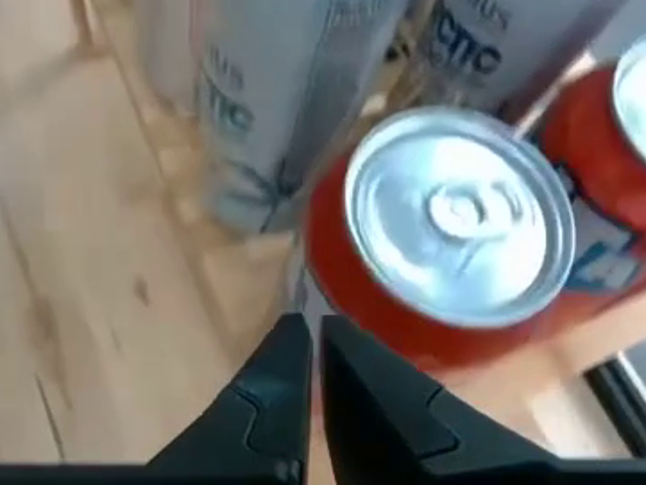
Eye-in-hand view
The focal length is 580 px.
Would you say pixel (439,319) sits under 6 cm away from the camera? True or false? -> false
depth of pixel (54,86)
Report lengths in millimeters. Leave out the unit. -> 452
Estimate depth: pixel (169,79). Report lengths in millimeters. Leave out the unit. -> 255
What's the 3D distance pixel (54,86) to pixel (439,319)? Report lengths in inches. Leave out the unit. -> 17.0
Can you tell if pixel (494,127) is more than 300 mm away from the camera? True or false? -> false
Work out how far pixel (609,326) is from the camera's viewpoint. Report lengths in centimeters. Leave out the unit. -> 27.3
